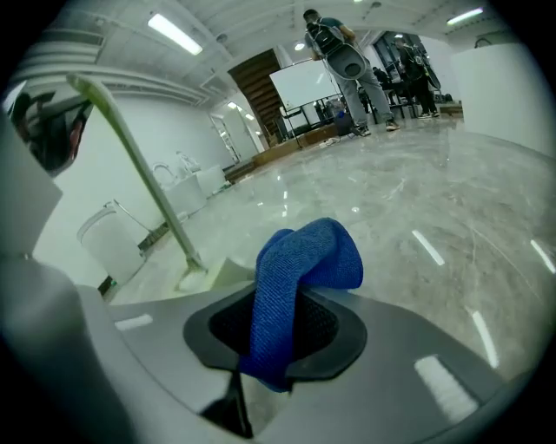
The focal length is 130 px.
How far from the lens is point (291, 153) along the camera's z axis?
8.645ft

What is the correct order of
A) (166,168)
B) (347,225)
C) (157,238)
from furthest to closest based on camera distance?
(166,168) → (157,238) → (347,225)

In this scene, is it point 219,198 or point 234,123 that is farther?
point 234,123

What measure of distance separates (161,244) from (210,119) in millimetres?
4464

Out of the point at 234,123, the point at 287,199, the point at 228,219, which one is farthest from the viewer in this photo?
the point at 234,123

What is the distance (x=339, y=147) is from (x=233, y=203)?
1.018 m

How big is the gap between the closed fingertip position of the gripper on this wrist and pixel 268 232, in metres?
0.263

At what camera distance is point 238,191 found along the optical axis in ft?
3.891

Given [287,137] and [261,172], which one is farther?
[287,137]

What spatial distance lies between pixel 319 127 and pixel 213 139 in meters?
3.011

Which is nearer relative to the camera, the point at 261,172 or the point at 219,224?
the point at 219,224

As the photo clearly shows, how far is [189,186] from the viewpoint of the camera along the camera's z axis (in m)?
1.298

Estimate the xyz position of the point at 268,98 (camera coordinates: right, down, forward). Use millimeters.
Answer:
(-344, -3833, 3347)

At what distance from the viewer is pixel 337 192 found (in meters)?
0.395

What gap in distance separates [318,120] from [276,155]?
4.337 feet

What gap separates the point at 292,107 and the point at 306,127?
4.178 feet

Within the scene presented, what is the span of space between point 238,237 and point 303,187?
1.107 feet

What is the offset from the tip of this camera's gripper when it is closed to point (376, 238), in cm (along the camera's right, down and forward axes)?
(17.9, -1.6, 9.1)

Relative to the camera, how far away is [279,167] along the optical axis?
1.353 metres

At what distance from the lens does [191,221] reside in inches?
41.14

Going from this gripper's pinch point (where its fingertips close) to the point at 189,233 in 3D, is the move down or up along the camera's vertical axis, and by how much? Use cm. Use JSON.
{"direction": "down", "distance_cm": 5.2}

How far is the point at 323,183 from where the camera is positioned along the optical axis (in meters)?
0.501

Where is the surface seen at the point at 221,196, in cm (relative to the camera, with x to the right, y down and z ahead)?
(-64.9, -23.8, 141.9)

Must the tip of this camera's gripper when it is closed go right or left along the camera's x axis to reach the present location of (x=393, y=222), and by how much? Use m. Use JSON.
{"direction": "right", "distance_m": 0.226}

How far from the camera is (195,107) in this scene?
9.068ft

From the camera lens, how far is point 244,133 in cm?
419.9

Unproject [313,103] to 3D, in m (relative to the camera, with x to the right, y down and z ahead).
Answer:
(0.783, -2.586, 2.368)
